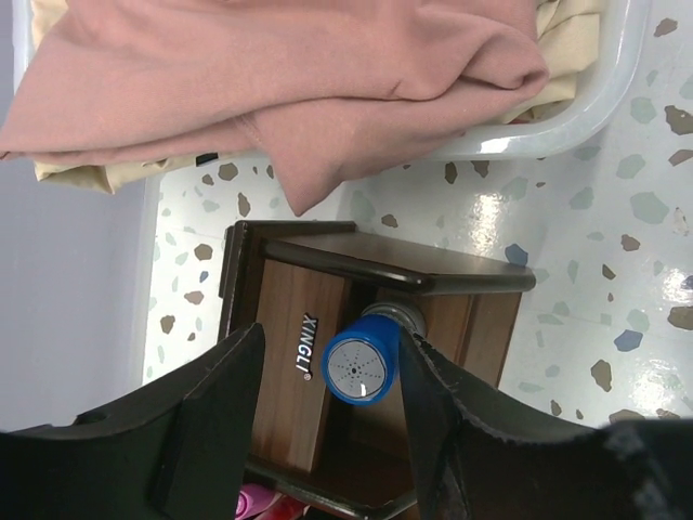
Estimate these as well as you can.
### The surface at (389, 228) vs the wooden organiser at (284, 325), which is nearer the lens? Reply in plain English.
From the camera's viewpoint, the closer of the surface at (389, 228) and the wooden organiser at (284, 325) is the wooden organiser at (284, 325).

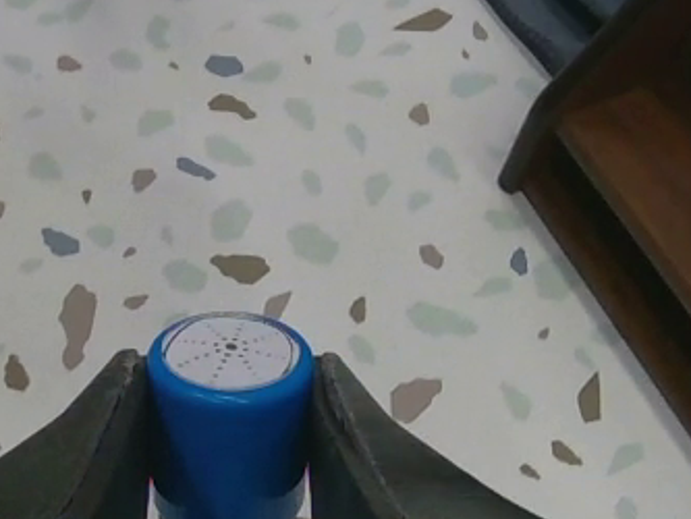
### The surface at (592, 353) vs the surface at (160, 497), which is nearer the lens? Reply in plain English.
From the camera's viewpoint, the closer of the surface at (592, 353) and the surface at (160, 497) is the surface at (160, 497).

